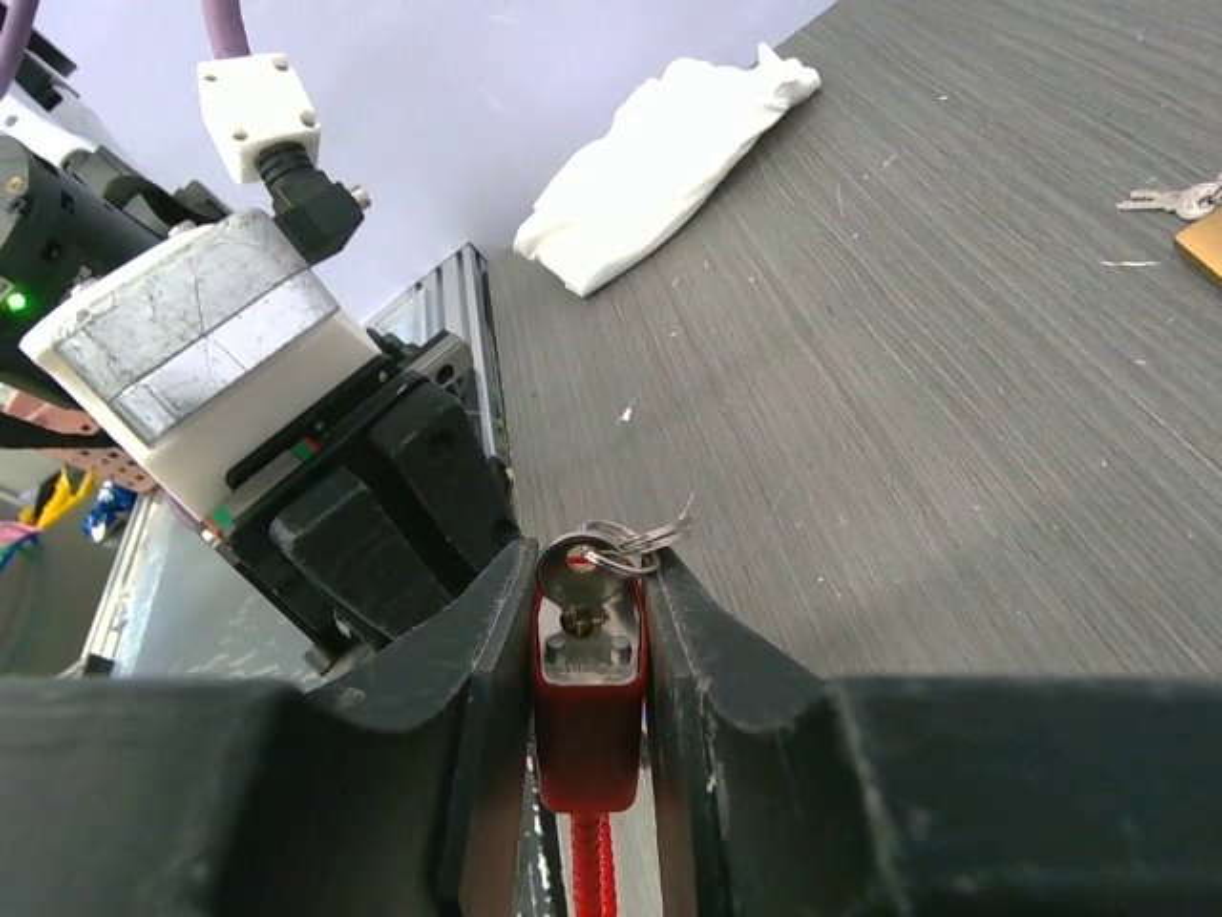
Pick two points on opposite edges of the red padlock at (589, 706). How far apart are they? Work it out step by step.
Actual size: about 4.4 cm
Edges: (589, 537), (589, 814)
Apparent size = 814 - 537 = 277 px
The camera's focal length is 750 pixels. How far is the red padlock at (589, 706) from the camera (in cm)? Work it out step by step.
Depth = focal length * actual size / apparent size = 750 * 4.4 / 277 = 11.9 cm
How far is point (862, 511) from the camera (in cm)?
37.4
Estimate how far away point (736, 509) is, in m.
0.420
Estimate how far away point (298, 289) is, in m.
0.134
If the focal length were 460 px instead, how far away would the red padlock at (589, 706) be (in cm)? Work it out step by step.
Depth = focal length * actual size / apparent size = 460 * 4.4 / 277 = 7.3 cm
